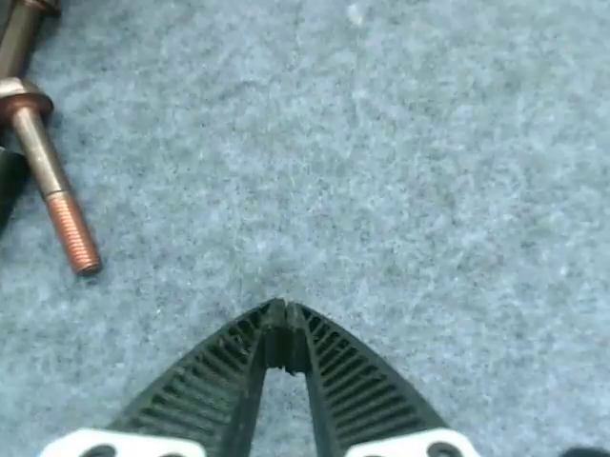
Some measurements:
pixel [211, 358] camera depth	98 mm
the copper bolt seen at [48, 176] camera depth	151 mm
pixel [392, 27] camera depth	151 mm
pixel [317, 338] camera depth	110 mm
